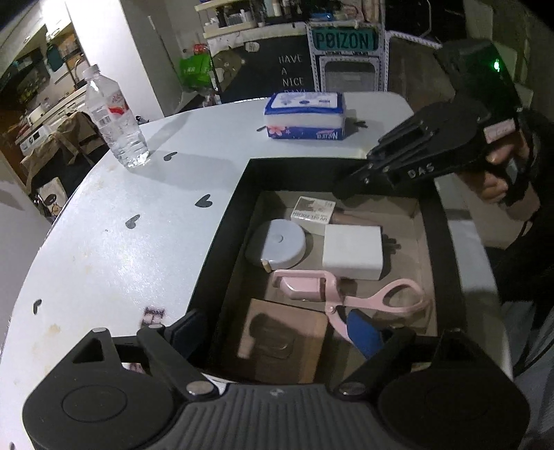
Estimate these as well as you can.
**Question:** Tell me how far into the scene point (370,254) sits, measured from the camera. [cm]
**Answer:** approx. 19.8 centimeters

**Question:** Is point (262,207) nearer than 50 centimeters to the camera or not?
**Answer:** yes

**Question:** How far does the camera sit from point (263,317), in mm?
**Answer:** approx. 194 millimeters

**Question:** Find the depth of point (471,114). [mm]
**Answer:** approx. 128 millimeters

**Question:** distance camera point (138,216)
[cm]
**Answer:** approx. 32.3 centimeters

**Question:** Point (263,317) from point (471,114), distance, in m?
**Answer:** approx. 0.223 meters

